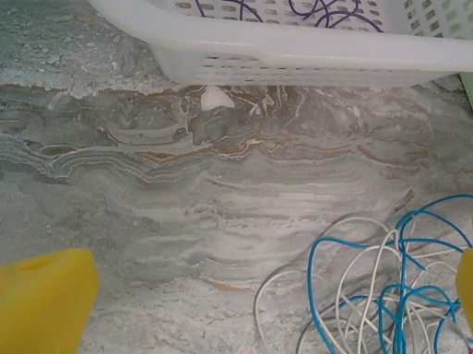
the white basket at 276,50 up/down offset (gripper frame) (cm; count up as positive) ... 4
fingertip plane to the white basket at 276,50 (cm) ... 6
